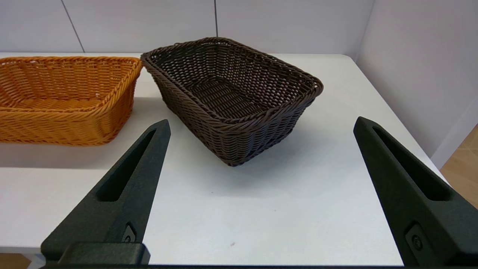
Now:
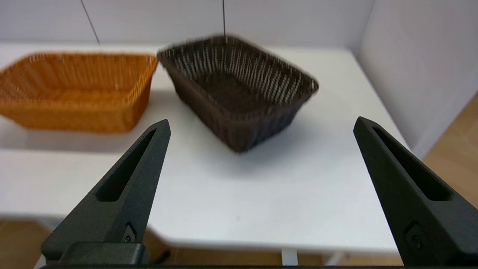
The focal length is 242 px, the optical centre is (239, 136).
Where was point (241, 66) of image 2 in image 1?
[234, 70]
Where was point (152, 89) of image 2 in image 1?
[136, 96]
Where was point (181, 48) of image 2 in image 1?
[168, 50]
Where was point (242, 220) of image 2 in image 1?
[238, 248]
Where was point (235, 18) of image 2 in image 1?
[228, 23]
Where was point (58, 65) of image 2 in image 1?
[30, 71]
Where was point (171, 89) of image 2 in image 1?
[157, 97]
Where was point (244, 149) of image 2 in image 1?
[239, 160]
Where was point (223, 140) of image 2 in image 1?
[214, 150]
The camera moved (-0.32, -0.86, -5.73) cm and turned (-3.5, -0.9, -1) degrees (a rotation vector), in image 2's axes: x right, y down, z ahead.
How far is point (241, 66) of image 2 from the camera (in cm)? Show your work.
Match in image 1: (234, 70)
Lens distortion: small
Corrected for the turn = (234, 70) rotated by (3.5, 0.9, 1) degrees = (239, 54)
Disparity in y = 54 - 66 = -12 px
Pixels from centre = 54 - 136 = -82 px
Depth = (focal length × move down - pixels from centre × move ahead) / disparity = (242 × (-0.86) - (-82) × (-5.73)) / (-12) = (-208.12 - 469.86) / (-12) = -677.98 / (-12) = 56.5 cm
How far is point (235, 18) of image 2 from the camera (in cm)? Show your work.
Match in image 1: (228, 23)
Lens distortion: small
Corrected for the turn = (228, 23) rotated by (3.5, 0.9, 1) degrees = (234, 4)
Disparity in y = 4 - 18 = -14 px
Pixels from centre = 4 - 136 = -132 px
Depth = (focal length × move down - pixels from centre × move ahead) / disparity = (242 × (-0.86) - (-132) × (-5.73)) / (-14) = (-208.12 - 756.36) / (-14) = -964.48 / (-14) = 68.9 cm
